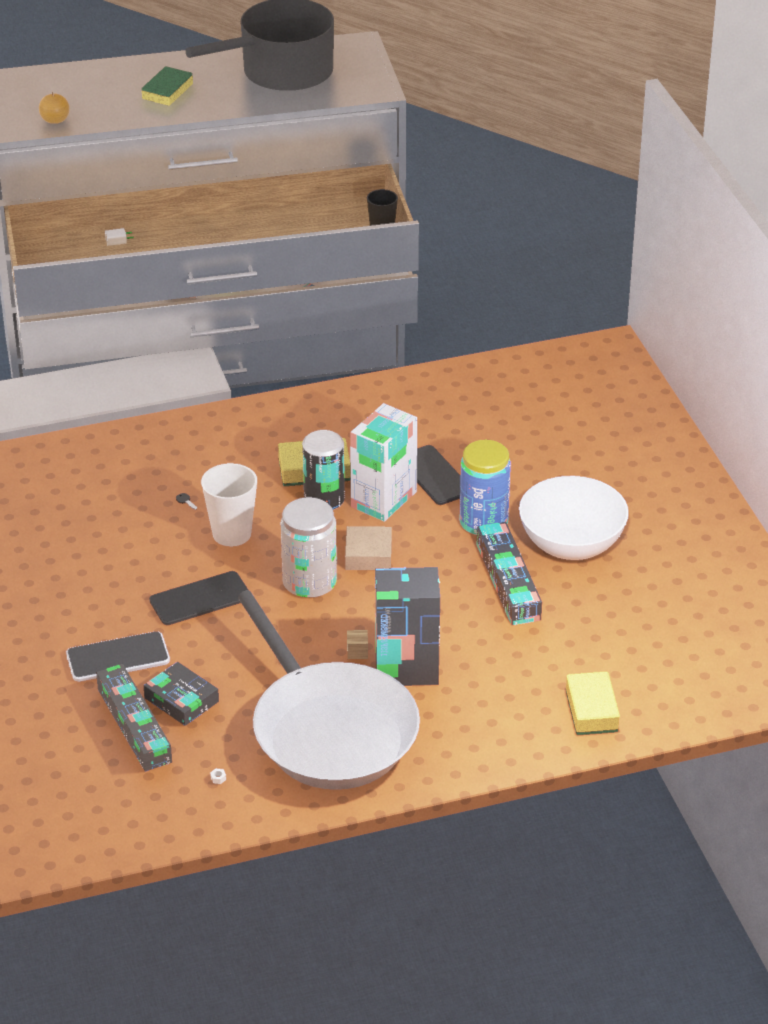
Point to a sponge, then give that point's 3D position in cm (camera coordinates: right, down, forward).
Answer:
(592, 703), at (30.4, 27.9, 363.1)

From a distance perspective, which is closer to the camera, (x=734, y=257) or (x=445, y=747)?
(x=445, y=747)

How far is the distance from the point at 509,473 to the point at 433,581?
1.180ft

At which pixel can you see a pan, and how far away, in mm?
(331,717), 3653 mm

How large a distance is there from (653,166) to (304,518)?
0.897m

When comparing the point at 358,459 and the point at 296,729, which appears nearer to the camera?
the point at 296,729

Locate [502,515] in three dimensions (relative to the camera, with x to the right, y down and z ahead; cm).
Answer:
(18.8, 0.6, 395.4)

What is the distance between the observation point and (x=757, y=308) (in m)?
3.844

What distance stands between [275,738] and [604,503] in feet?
2.329

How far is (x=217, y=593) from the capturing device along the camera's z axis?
385.6 centimetres

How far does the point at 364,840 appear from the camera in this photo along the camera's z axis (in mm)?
4608

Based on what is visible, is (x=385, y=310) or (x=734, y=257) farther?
(x=385, y=310)

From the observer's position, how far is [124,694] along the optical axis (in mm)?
3642

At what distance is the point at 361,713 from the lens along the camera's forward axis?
365.9 centimetres

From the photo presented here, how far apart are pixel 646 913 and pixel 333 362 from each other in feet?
5.599

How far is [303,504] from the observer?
12.516ft

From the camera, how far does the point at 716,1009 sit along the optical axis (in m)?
4.305

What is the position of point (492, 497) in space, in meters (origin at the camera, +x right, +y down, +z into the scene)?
(0.171, -0.023, 3.917)

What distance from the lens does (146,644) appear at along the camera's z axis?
3.767 metres
